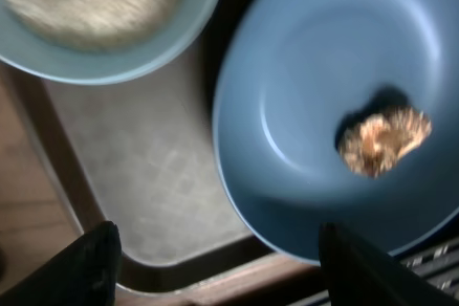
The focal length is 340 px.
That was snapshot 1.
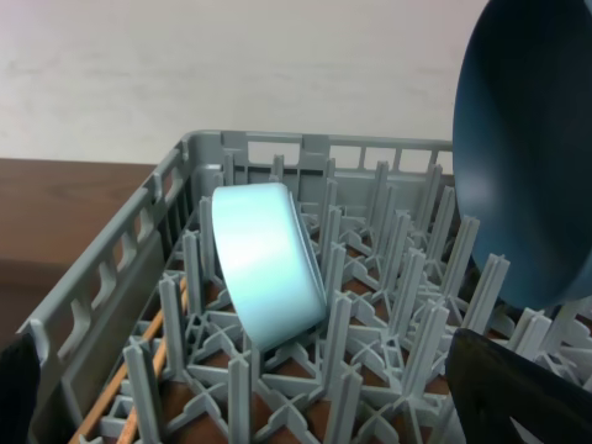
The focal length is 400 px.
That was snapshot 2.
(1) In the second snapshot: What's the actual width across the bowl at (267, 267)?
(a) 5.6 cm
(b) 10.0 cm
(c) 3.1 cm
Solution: (a) 5.6 cm
